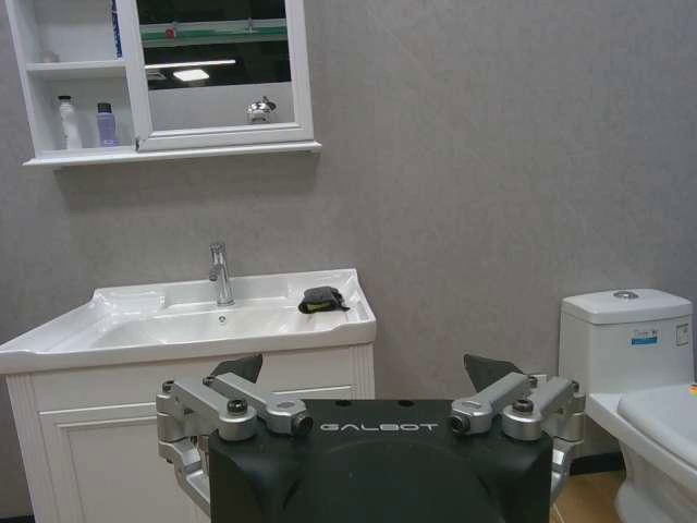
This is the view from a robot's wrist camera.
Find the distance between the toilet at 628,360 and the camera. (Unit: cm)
Around 127.6 centimetres.
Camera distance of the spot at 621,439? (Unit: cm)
Estimated at 119.8 centimetres.
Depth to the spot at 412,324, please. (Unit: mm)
Somewhere near 1391 millimetres.
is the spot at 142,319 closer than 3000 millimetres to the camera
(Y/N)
Y.
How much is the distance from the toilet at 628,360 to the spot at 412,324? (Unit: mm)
Best guess: 658 millimetres.
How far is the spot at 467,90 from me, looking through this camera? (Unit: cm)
I'd say 127.4 centimetres.
